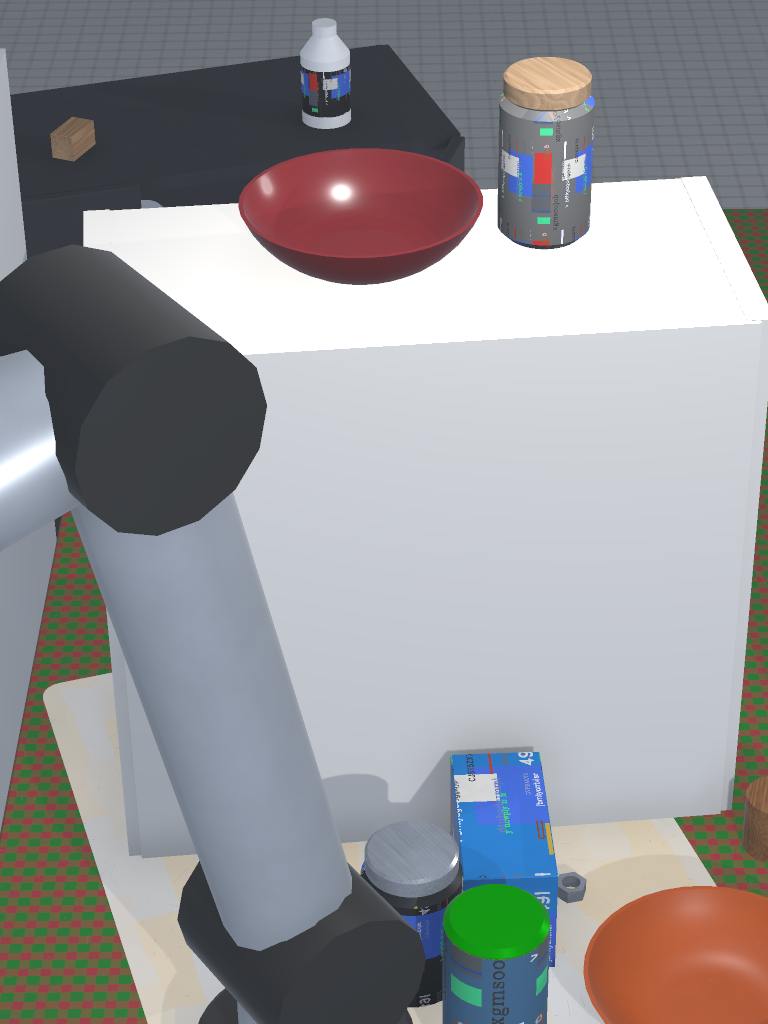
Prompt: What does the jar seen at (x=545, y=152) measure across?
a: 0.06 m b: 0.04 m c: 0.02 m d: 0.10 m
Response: a

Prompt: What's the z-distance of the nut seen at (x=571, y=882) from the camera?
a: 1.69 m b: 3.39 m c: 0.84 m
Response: a

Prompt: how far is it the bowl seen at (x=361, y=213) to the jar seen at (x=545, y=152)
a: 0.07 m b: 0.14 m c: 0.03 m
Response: b

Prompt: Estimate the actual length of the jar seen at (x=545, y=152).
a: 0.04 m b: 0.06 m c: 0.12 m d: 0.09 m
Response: c

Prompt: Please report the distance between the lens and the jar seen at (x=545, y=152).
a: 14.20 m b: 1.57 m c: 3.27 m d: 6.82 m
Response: b

